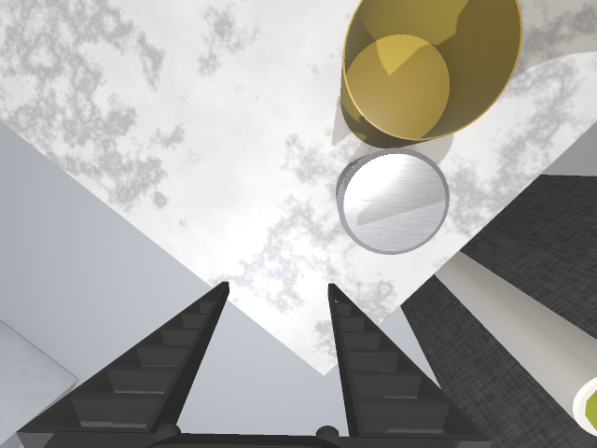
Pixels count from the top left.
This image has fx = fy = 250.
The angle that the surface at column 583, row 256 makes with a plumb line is 0°.
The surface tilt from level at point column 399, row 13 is 89°.
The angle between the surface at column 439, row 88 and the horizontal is 0°.
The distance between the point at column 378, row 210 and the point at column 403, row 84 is 16 cm.
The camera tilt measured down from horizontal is 76°.
